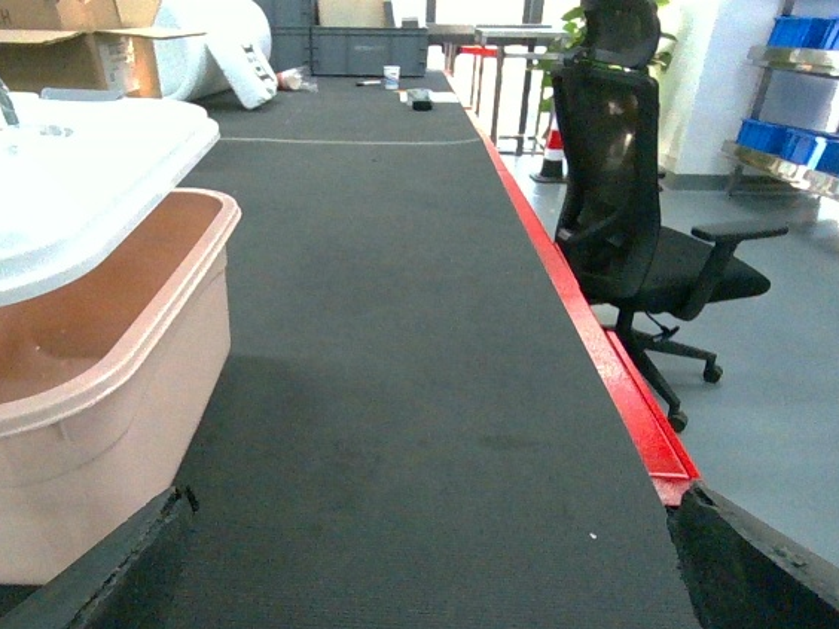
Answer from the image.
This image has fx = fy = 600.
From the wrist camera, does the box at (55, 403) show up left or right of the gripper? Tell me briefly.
Left.
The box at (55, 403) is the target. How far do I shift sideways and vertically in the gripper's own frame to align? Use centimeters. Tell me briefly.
You'd move 14.2 cm to the left and 6.4 cm down.
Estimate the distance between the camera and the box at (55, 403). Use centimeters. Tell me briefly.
Roughly 24.5 cm.
